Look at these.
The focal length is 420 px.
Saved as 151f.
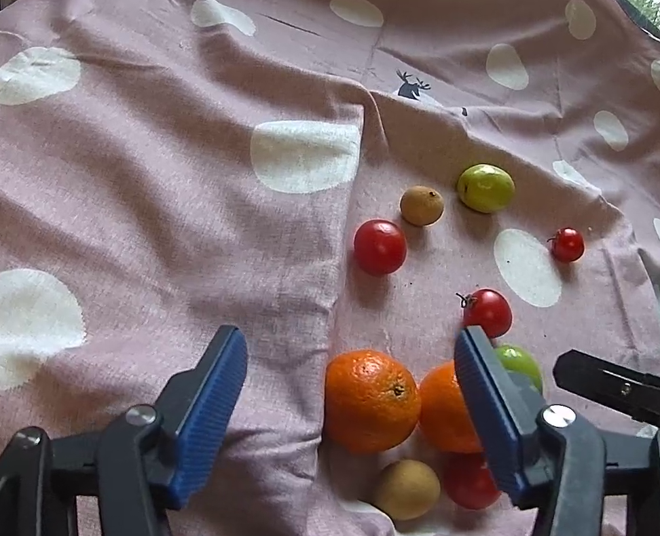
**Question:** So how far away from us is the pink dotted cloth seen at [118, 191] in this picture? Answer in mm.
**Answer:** 192

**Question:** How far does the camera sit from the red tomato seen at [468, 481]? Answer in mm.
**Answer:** 157

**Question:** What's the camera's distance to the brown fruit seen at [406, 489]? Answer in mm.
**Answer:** 146

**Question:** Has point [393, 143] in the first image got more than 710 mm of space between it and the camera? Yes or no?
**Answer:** No

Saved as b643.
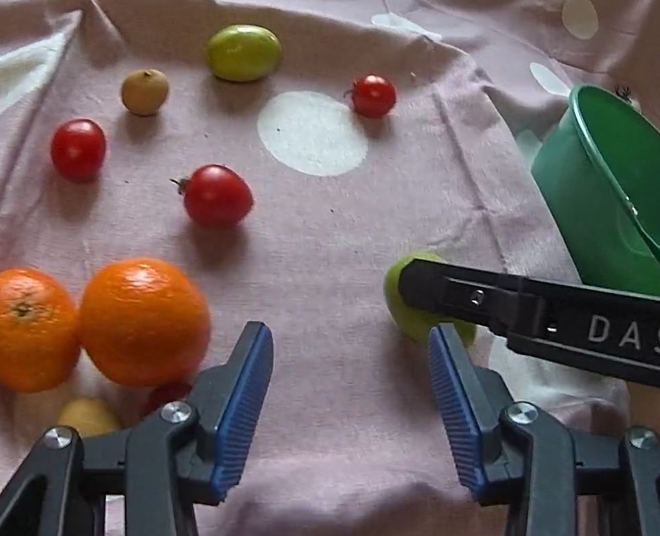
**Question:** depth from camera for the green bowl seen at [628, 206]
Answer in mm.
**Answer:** 162

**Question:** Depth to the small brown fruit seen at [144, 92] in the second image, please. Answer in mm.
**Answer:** 185

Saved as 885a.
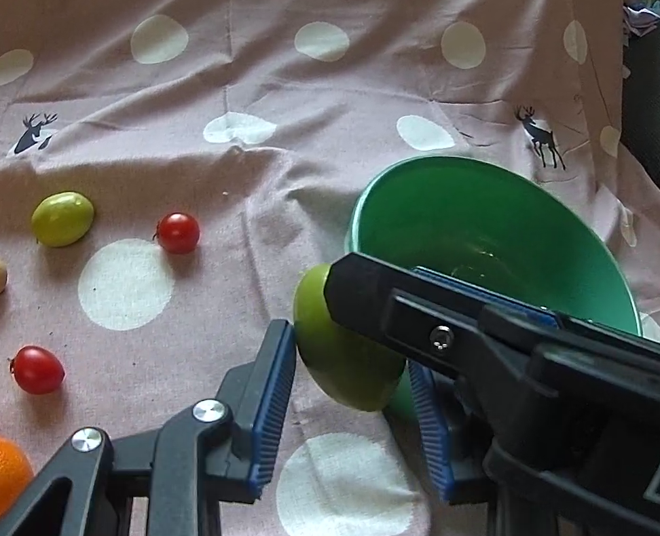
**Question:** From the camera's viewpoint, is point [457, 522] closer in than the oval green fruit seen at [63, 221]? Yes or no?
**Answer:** Yes

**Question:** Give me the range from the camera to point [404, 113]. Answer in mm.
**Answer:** 445

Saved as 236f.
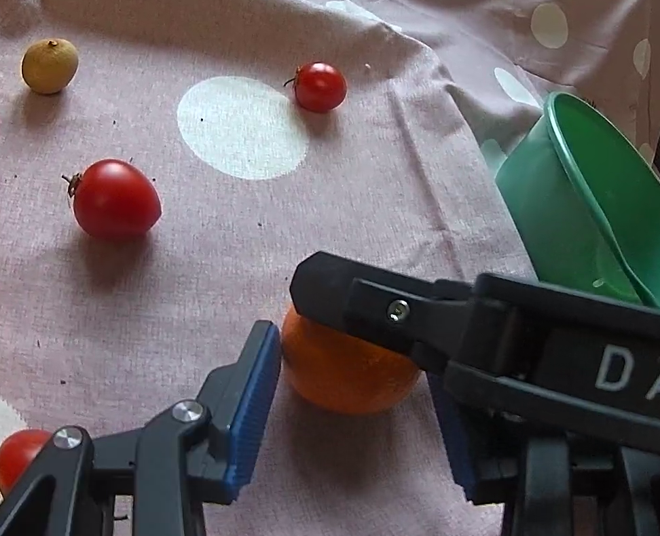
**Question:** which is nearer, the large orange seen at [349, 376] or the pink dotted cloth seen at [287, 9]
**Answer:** large orange

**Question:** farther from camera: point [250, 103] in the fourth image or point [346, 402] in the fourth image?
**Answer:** point [250, 103] in the fourth image

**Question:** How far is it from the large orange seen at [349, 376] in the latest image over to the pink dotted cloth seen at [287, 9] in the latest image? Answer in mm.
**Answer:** 207

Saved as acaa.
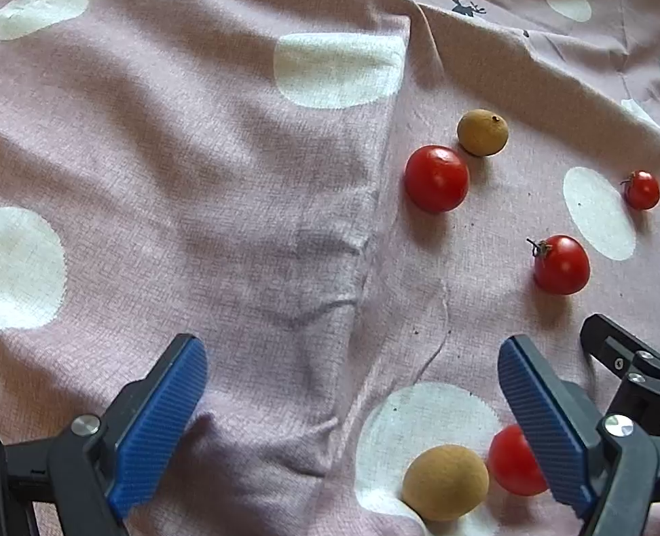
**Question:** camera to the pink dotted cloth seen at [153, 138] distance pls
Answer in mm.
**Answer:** 157

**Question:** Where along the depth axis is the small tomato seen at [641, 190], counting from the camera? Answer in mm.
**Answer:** 221

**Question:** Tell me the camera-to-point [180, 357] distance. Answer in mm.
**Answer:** 100

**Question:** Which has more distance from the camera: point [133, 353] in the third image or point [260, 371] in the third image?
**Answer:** point [133, 353] in the third image

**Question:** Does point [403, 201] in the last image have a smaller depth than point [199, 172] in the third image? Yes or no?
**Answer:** Yes

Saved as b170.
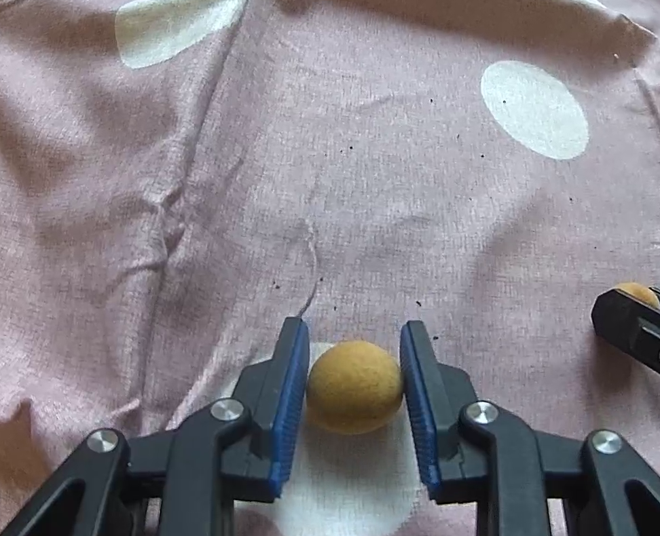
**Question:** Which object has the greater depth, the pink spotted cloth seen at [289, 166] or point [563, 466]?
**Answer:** pink spotted cloth seen at [289, 166]

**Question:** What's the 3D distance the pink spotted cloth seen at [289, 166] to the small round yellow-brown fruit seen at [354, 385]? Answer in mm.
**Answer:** 88

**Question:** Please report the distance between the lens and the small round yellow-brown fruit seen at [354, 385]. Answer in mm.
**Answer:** 102

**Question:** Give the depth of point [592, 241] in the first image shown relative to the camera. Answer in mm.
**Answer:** 318

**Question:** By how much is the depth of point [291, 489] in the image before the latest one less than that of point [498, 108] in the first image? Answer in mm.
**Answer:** 276

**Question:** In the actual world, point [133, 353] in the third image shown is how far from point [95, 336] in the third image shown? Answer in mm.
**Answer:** 28

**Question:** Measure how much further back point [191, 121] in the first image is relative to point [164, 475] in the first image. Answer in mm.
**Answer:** 158

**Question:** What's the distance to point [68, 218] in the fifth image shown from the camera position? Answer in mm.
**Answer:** 137

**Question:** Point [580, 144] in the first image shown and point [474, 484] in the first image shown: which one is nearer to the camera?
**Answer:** point [474, 484] in the first image shown

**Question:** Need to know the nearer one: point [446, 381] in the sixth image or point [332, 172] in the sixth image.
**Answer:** point [446, 381] in the sixth image

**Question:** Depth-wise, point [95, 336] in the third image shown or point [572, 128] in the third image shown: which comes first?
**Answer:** point [95, 336] in the third image shown

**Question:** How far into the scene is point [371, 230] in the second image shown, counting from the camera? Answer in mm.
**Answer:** 213

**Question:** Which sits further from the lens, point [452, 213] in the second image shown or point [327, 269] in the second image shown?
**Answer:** point [452, 213] in the second image shown

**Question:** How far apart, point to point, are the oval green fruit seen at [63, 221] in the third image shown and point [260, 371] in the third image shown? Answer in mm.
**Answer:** 221

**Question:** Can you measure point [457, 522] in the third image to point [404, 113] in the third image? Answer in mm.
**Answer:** 406

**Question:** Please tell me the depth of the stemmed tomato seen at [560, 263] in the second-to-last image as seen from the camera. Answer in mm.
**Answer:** 165

